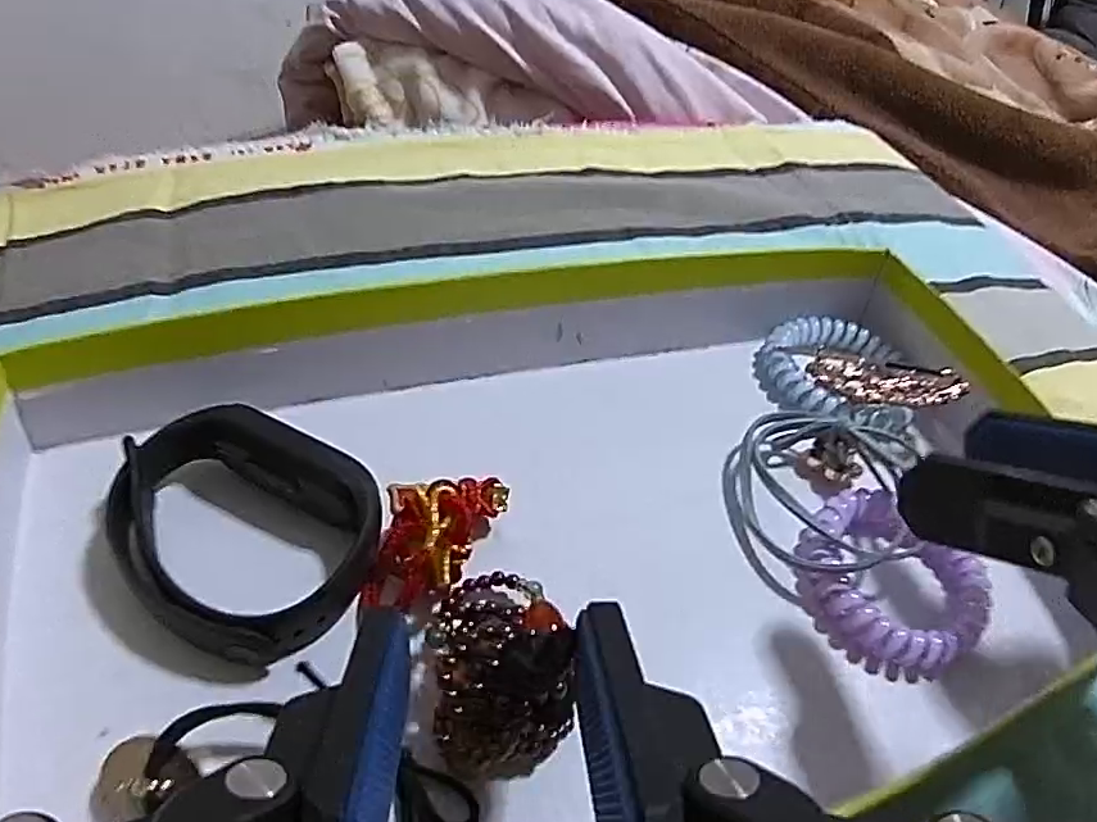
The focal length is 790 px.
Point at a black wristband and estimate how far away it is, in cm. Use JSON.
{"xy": [231, 537], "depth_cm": 17.9}
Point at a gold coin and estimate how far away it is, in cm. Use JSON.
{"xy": [135, 781], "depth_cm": 12.5}
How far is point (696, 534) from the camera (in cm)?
19.0
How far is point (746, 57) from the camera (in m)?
0.54
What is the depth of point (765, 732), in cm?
15.1
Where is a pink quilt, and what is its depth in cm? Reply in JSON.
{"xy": [501, 44], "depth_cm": 53.1}
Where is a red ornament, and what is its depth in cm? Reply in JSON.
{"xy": [436, 531], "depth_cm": 16.2}
